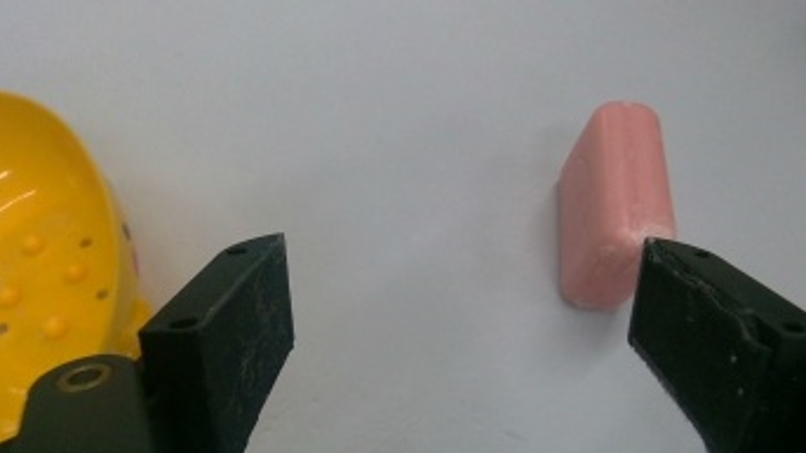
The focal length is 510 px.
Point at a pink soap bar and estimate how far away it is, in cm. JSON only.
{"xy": [614, 200], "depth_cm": 19.0}
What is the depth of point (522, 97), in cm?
28.3
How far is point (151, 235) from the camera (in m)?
0.217
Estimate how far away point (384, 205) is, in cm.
23.9
